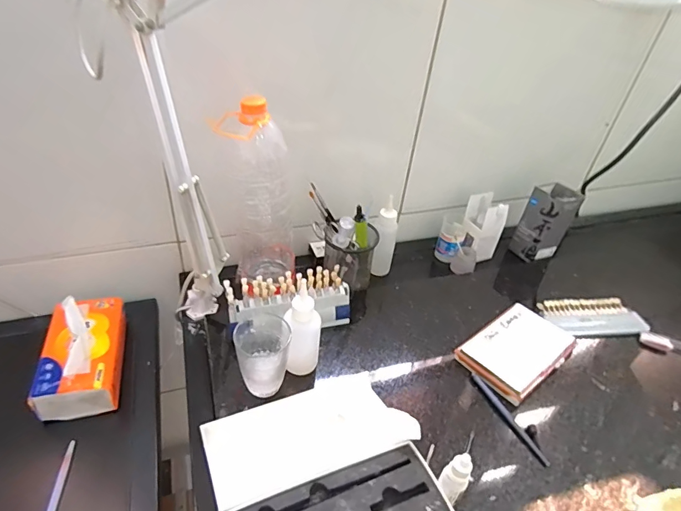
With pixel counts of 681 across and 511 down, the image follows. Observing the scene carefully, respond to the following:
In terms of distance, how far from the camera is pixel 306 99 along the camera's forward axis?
93.6cm

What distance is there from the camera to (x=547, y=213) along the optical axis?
2.523 feet

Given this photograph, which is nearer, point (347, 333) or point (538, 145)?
point (347, 333)

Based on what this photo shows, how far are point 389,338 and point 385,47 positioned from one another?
674mm

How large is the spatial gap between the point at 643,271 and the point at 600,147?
1.041 ft

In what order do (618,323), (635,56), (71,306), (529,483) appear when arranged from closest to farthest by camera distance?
(529,483) → (71,306) → (618,323) → (635,56)

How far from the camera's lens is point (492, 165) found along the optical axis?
3.137 ft

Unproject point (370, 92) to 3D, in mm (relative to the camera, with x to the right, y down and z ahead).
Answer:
(67, -387, 1025)

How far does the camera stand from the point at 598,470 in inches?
20.00

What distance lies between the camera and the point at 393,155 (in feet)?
3.79

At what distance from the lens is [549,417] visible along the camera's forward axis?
21.84 inches

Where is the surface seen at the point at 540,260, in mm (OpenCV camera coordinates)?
(366, 10, 842)

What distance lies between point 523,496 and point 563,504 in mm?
41

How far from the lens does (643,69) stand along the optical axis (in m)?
0.79

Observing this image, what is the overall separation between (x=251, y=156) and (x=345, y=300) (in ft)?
0.80

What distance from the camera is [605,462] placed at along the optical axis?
51.6 cm

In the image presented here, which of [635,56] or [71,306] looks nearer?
[71,306]

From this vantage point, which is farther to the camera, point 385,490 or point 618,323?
point 618,323

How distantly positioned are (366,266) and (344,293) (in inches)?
3.90

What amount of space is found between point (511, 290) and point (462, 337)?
179 mm

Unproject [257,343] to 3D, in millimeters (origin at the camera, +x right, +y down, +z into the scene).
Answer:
(-110, 116, 552)

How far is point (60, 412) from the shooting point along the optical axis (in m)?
0.54

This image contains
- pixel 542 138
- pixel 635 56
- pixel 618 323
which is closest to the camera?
pixel 618 323
